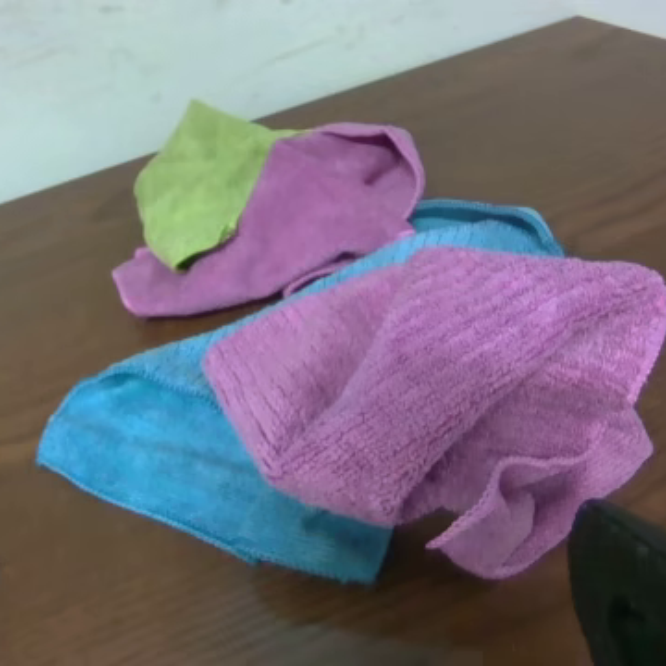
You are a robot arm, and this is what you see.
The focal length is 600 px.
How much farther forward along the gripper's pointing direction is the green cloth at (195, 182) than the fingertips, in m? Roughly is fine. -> 0.37 m
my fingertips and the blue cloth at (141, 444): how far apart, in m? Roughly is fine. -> 0.22 m
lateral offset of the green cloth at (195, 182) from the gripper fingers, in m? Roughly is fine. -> left by 0.06 m
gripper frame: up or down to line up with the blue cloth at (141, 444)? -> down
